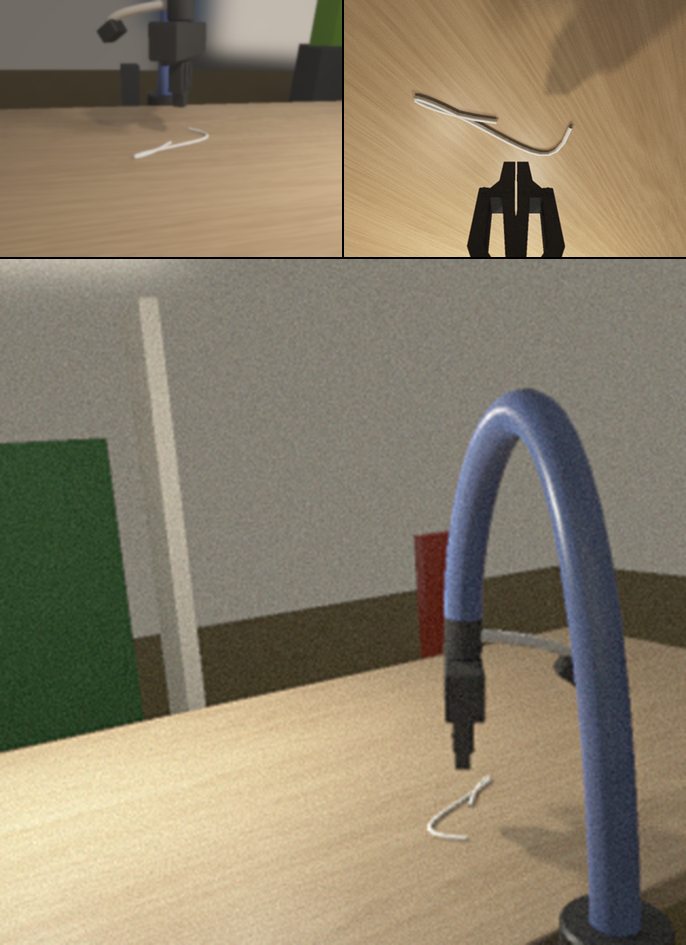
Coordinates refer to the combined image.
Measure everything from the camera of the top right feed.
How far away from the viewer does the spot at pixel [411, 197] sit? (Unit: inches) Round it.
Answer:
Maybe 11 inches.
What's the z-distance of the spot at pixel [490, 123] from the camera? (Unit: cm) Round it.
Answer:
Depth: 19 centimetres.
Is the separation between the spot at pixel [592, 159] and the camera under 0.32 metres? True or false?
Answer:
true
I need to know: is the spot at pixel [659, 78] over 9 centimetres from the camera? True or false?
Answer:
true
